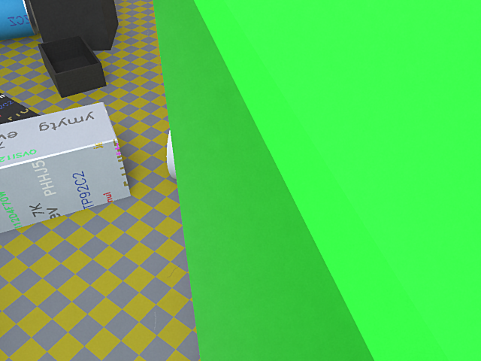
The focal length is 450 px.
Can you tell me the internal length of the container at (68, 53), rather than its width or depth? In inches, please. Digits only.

2.5

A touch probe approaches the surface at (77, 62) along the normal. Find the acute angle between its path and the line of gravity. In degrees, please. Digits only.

0

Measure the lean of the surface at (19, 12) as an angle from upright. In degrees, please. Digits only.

17

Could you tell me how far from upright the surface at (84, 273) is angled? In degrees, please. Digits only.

90

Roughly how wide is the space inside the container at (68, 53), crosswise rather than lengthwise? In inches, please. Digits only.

1.5

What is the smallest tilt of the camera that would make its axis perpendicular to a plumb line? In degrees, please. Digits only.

43

